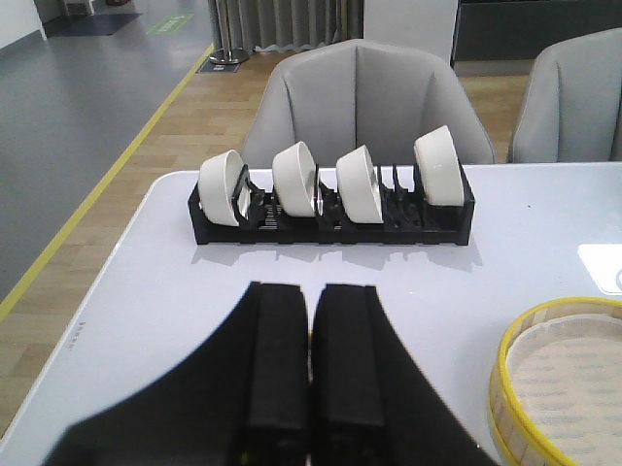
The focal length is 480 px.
From where this photo was taken, how far away is the surface at <30, 249>? -> ~6.4 ft
Judging from the image, how far is the surface at <30, 249> from the surface at <551, 414>? -> ~6.7 ft
Tell me the distance from the camera to the surface at <595, 219>. -> ~2.4 ft
